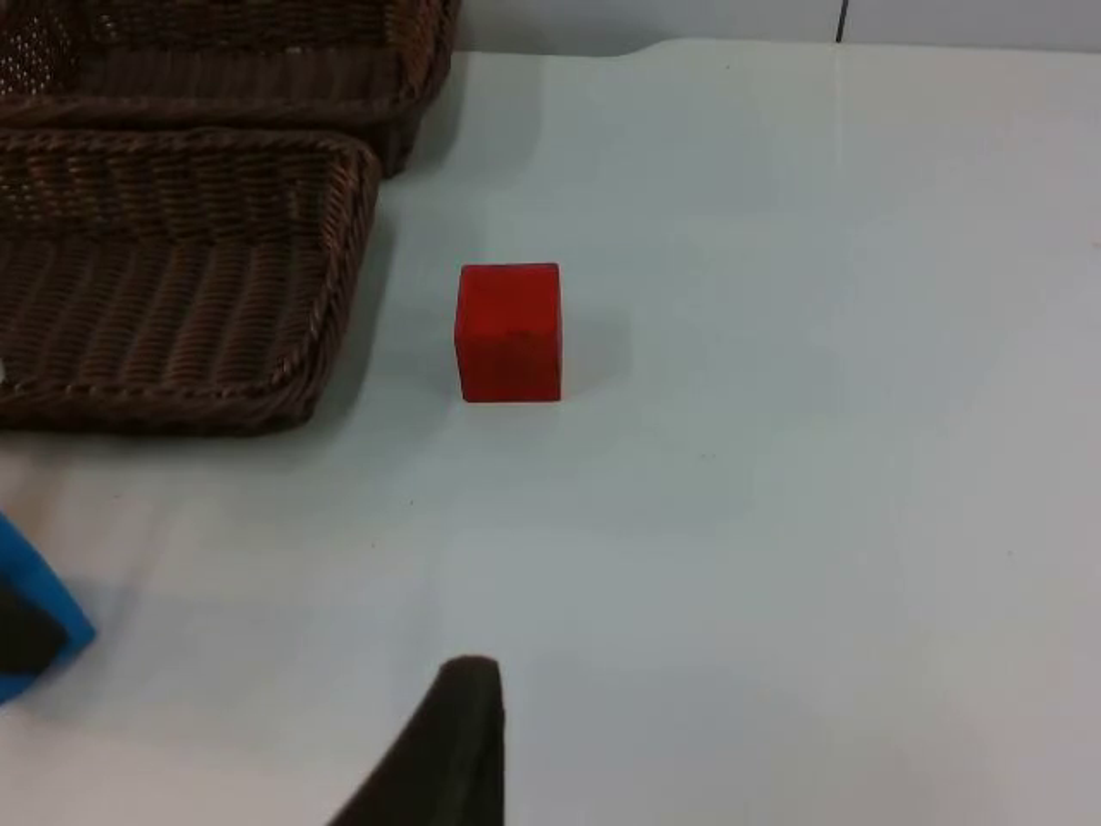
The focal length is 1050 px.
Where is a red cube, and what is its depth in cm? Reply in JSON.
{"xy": [510, 302], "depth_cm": 49.4}
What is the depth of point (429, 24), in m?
0.626
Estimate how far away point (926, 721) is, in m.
0.405
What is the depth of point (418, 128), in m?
0.613
